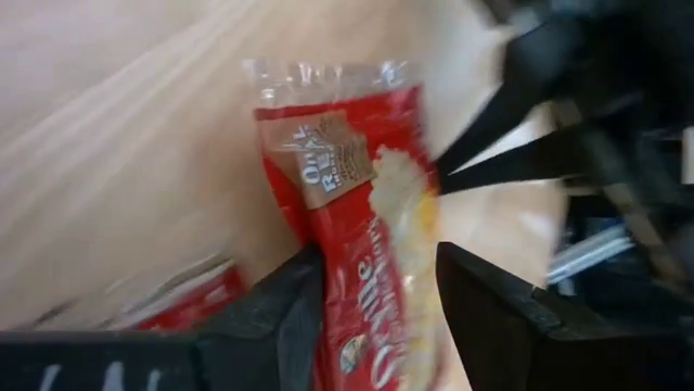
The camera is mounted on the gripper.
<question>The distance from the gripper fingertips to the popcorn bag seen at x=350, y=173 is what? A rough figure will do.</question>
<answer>3 cm</answer>
